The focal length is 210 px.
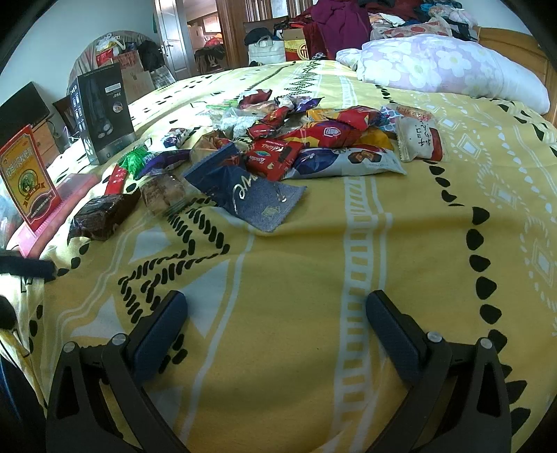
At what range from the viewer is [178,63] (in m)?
1.668

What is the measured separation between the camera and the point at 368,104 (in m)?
0.302

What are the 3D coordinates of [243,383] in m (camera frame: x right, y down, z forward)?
(-0.014, 0.061, 0.070)

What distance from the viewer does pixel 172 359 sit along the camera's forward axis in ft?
0.253

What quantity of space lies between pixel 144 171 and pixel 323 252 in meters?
0.209

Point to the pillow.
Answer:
(452,66)

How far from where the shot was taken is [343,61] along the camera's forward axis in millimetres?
663

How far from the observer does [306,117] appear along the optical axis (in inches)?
9.63

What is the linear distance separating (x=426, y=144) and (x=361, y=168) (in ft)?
0.323

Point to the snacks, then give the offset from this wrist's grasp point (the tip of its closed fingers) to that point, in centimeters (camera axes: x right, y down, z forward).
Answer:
(313,139), offset (3.0, -11.7, 4.3)

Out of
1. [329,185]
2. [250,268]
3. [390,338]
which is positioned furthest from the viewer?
[329,185]

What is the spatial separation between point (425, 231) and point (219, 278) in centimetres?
12.8

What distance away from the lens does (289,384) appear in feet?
0.225

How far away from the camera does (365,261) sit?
0.107 meters

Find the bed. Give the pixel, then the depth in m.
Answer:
[313, 278], 0.104 m

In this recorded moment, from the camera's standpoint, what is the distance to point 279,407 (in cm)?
6.1

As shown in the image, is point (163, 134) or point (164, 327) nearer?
point (164, 327)

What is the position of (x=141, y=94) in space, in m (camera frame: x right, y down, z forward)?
(-1.163, -1.168, 1.252)

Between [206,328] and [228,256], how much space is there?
0.043m

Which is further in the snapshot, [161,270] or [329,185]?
[329,185]
